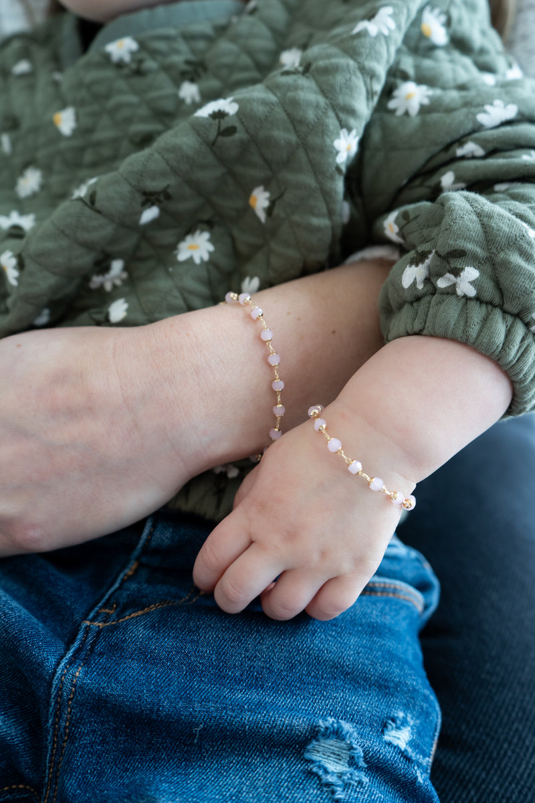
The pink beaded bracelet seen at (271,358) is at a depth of 25 cm.
